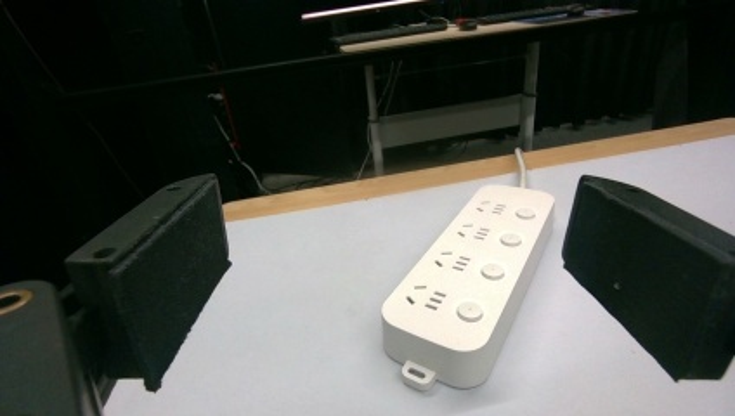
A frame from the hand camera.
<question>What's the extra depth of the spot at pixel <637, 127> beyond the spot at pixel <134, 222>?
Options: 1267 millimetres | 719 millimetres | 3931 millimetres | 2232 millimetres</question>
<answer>2232 millimetres</answer>
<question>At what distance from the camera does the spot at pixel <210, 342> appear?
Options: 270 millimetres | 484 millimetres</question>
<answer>270 millimetres</answer>
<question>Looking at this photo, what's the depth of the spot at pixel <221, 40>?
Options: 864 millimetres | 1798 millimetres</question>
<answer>1798 millimetres</answer>
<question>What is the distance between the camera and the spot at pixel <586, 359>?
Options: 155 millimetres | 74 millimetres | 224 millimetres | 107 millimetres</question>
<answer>224 millimetres</answer>
